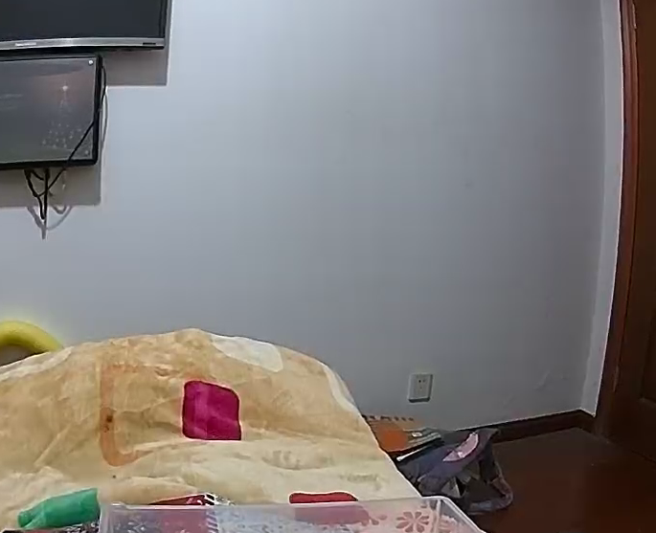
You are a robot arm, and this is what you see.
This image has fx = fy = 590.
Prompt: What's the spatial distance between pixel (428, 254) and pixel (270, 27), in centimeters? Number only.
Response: 86

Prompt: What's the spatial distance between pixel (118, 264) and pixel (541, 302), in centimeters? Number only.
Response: 150

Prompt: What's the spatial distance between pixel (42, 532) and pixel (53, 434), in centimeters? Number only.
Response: 23

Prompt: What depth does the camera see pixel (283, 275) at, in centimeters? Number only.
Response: 170

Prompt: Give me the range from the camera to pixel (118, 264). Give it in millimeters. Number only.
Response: 1507

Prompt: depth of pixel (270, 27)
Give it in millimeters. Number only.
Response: 1595

